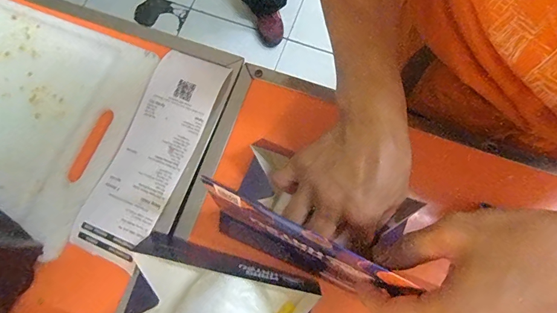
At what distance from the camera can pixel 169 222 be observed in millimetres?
389

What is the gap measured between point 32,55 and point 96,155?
0.494 feet

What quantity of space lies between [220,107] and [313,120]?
106 millimetres

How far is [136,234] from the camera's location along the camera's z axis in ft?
1.253

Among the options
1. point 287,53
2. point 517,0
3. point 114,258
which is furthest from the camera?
point 287,53

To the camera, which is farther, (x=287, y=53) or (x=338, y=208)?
(x=287, y=53)

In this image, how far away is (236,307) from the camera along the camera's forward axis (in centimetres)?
33.5

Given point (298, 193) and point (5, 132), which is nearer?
point (298, 193)

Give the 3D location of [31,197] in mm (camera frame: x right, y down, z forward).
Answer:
(-254, 41, 392)

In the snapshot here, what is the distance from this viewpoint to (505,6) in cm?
26.6

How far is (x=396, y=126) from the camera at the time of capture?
0.296m

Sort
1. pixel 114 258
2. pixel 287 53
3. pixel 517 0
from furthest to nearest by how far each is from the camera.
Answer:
1. pixel 287 53
2. pixel 114 258
3. pixel 517 0

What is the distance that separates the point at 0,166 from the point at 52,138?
57mm

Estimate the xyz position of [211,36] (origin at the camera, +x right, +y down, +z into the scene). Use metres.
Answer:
(-0.243, -0.439, 1.327)

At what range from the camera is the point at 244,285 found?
34.2 cm

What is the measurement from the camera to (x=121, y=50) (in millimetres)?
427

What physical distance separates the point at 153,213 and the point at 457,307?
0.290 meters

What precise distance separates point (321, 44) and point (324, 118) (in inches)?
41.45

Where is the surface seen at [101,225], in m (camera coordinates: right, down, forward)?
(-0.178, 0.068, 0.384)

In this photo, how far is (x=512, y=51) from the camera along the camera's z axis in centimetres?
28.0

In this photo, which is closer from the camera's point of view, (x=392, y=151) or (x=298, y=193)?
(x=392, y=151)

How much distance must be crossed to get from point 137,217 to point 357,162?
23.2 centimetres

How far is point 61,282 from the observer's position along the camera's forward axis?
37.7cm
